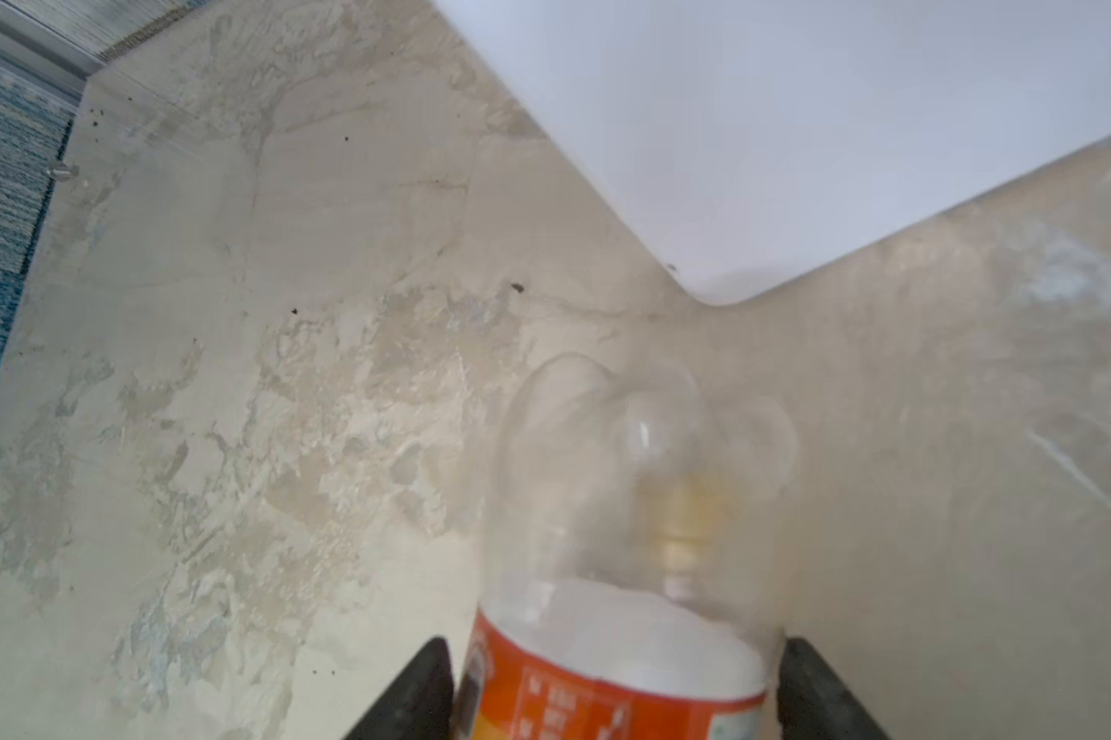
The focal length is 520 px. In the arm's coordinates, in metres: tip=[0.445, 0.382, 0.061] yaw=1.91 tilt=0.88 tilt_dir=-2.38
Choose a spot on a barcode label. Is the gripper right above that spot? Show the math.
Barcode label: at (730, 733)
Where the gripper would land: (611, 683)
Gap right in the image ≈ 0.023 m
Gap up in the image ≈ -0.003 m
Image right, in the arm's axes = (cos(yaw), sin(yaw)) = (cos(1.91), sin(1.91)) = (-0.333, 0.943)
Image up, in the arm's axes = (-sin(yaw), cos(yaw)) = (-0.943, -0.333)
Move = gap right × image right + gap up × image up = 0.023 × (-0.333, 0.943) + (-0.003) × (-0.943, -0.333) = (-0.005, 0.023) m
New position = tip + move = (0.445, 0.382) + (-0.005, 0.023) = (0.440, 0.405) m
Length of the move = √((-0.005)² + 0.023²) = 0.024 m
Lined up (within 0.02 m)? 0.024 ≥ 0.02, so no
